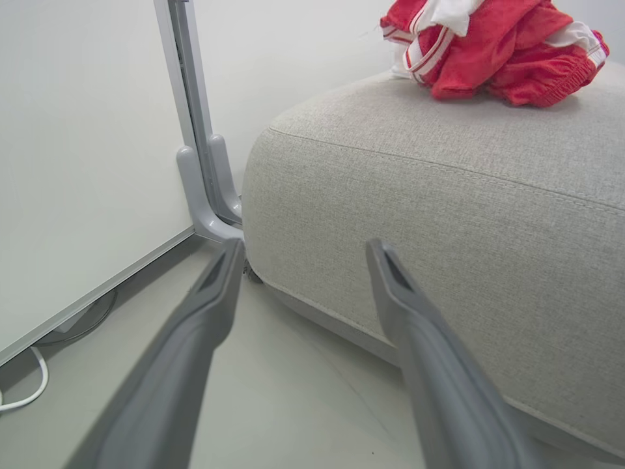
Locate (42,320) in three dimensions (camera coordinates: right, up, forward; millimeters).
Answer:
(-397, -128, 461)

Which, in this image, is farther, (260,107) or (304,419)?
(260,107)

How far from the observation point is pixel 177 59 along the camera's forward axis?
52.2 centimetres

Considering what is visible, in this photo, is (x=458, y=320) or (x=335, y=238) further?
(x=335, y=238)

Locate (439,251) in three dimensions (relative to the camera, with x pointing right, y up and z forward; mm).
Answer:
(116, -16, 289)

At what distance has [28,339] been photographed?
45.1 centimetres

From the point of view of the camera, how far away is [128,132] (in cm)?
49.1

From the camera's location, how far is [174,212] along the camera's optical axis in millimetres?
615

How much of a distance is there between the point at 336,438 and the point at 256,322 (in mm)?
225

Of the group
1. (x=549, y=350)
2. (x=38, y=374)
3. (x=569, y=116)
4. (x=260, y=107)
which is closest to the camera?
(x=549, y=350)

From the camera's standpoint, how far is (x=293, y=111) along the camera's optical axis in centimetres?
41.2

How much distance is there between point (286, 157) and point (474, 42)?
22.2 centimetres

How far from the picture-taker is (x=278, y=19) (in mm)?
680

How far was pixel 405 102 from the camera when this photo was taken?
357 mm

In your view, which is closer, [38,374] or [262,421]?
[262,421]

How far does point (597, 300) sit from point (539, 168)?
0.11 m

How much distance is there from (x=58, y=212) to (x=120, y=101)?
0.603 ft

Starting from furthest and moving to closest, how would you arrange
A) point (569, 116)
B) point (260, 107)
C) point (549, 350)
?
point (260, 107)
point (569, 116)
point (549, 350)

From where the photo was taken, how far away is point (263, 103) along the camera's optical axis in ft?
2.42

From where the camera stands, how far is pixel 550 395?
11.36 inches

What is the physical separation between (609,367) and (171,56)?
0.68 meters

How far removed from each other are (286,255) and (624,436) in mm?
377

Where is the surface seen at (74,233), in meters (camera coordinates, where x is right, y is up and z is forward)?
(-0.352, 0.001, 0.466)
